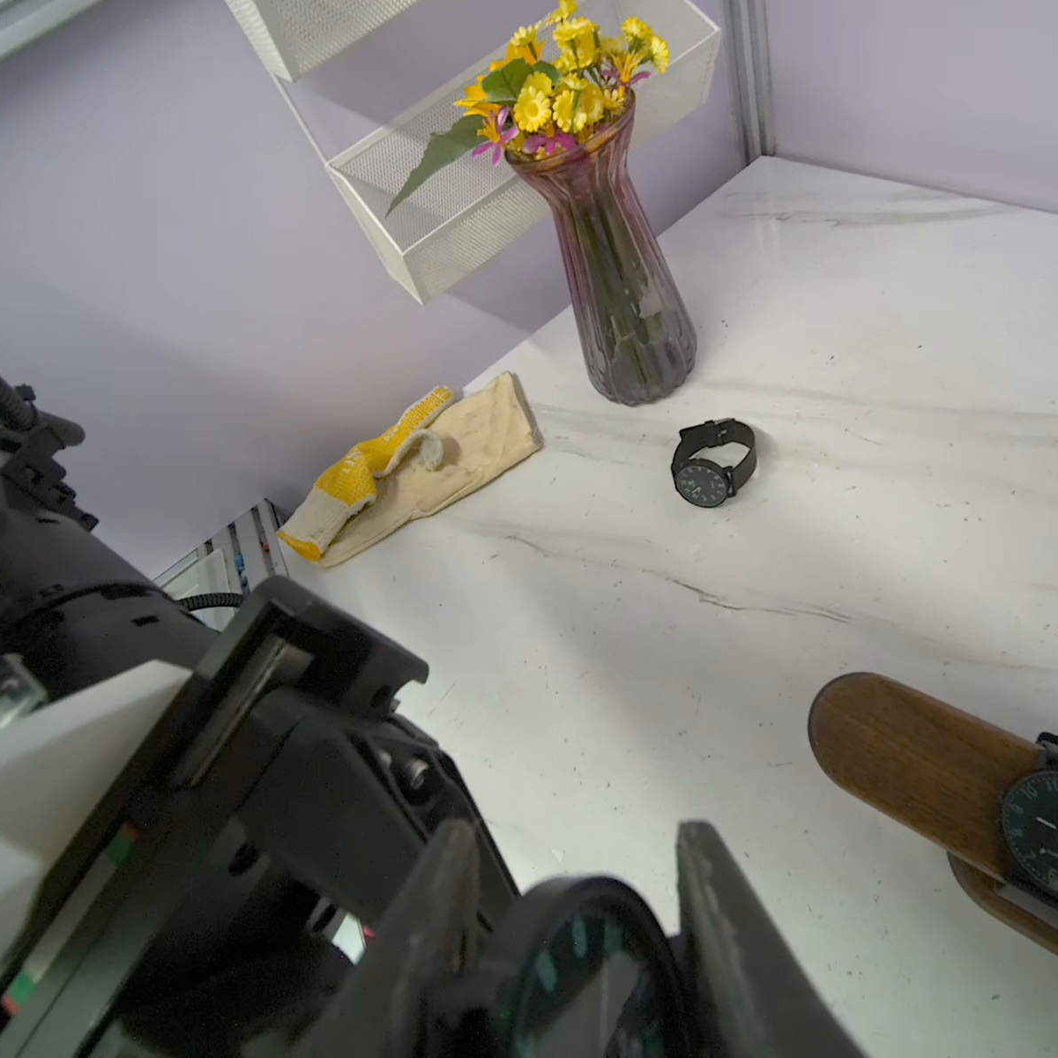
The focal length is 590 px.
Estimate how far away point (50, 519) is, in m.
0.171
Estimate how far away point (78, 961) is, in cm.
9.8
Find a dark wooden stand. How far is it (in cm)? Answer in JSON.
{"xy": [900, 747], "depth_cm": 24.3}
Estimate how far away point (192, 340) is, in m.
0.536
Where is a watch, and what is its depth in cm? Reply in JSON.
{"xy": [706, 482], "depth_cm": 43.4}
